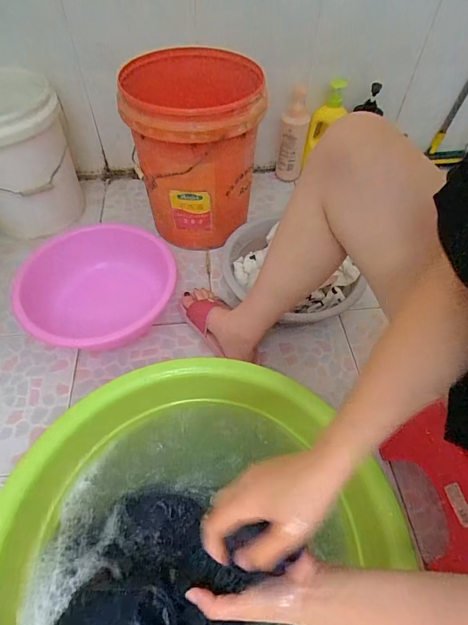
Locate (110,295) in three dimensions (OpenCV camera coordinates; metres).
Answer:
(-0.289, -0.040, 0.833)

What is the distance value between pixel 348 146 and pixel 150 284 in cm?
74.9

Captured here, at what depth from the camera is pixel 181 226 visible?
887mm

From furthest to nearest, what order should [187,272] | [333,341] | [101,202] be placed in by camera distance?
[101,202] > [187,272] > [333,341]

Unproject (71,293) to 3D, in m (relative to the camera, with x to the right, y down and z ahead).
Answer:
(-0.370, -0.044, 0.811)

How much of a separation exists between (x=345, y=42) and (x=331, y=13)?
16.0 cm

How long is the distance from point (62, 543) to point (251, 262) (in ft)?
1.996

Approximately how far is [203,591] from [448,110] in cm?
137.9

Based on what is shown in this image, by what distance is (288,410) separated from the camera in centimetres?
53.6

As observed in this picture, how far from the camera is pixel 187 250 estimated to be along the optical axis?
95.5 centimetres

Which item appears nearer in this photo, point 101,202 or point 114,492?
point 114,492

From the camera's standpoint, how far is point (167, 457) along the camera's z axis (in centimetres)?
53.9

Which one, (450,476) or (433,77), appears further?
(433,77)

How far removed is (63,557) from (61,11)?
0.983 m

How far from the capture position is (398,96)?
1.040 m

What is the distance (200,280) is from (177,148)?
1.028 ft

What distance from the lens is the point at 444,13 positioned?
939mm

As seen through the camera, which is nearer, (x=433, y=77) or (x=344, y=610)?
(x=344, y=610)

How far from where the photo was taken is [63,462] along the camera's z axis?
48.7cm

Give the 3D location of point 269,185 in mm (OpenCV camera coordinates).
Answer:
(112, -395, 1116)

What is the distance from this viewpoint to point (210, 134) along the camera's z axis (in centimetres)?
67.2

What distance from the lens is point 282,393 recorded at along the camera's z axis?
534 mm

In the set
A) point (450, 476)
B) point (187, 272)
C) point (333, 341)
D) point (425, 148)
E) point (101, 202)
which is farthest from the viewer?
point (425, 148)
